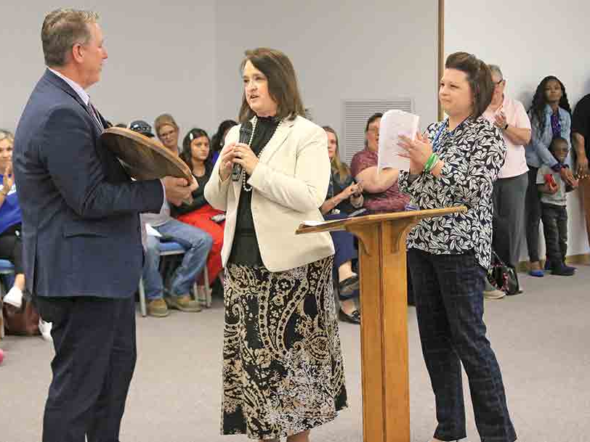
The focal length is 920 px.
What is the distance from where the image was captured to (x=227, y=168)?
10.7 feet

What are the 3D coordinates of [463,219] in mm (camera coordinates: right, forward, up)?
(602, 3310, 5)

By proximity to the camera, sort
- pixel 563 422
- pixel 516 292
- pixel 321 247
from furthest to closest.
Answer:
1. pixel 516 292
2. pixel 563 422
3. pixel 321 247

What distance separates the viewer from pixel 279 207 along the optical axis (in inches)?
127

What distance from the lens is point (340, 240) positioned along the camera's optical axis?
6.49 meters

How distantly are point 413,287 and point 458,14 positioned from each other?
4.32 metres

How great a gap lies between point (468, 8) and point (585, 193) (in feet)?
8.13

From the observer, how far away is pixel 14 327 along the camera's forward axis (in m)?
5.86

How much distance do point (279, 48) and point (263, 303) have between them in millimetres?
4868

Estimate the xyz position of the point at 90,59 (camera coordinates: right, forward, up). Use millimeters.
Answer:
(-612, 2738, 485)

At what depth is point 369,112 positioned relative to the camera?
7.41 metres

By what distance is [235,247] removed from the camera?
3.28 m

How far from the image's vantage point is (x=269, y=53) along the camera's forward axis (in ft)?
10.6

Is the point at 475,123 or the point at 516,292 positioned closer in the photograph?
the point at 475,123

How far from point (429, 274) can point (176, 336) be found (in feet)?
9.04

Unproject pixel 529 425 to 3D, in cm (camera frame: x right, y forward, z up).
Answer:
(101, 397, -88)

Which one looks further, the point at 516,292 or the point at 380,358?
the point at 516,292

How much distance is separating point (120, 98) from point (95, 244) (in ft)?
16.5

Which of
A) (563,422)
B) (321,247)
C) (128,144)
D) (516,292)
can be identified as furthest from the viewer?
(516,292)

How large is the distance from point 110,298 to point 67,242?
221 mm

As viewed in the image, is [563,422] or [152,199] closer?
[152,199]

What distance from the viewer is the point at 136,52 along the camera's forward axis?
7674 millimetres

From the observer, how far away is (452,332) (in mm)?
3356
